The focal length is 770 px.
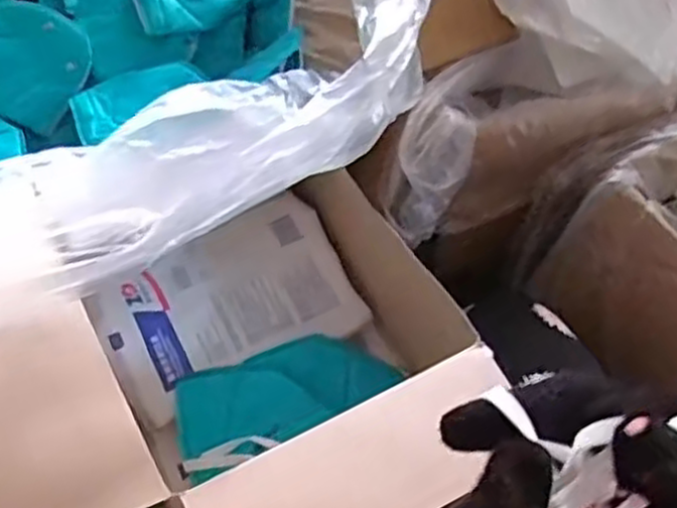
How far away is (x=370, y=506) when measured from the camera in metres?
0.365

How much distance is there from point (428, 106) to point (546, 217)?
0.500 feet

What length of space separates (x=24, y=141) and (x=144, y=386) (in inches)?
10.73

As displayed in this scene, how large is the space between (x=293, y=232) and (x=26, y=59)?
299mm

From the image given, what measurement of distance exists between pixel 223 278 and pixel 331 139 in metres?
0.147

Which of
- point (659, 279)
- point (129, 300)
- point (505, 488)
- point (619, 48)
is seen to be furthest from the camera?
point (619, 48)

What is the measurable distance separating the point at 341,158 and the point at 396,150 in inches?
5.91

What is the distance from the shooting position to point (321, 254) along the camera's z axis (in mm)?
578

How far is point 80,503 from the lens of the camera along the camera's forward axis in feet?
1.243

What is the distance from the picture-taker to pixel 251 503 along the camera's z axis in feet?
1.229

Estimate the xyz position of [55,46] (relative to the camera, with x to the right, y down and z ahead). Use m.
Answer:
(-0.250, -0.183, 0.671)

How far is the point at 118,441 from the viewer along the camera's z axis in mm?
397

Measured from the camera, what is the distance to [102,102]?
2.137ft

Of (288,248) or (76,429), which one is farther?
(288,248)

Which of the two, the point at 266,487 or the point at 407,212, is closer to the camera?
the point at 266,487

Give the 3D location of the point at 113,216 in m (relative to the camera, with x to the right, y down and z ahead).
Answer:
(-0.140, -0.023, 0.472)

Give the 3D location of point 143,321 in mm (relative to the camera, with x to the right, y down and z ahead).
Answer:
(-137, 47, 534)

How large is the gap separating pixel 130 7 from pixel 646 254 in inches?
19.25

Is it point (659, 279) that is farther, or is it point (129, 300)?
point (659, 279)

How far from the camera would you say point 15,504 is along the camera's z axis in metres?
0.377

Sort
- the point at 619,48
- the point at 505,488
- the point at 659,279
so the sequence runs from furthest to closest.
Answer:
1. the point at 619,48
2. the point at 659,279
3. the point at 505,488

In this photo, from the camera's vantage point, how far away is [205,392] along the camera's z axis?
518mm

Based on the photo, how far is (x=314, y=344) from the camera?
20.79 inches
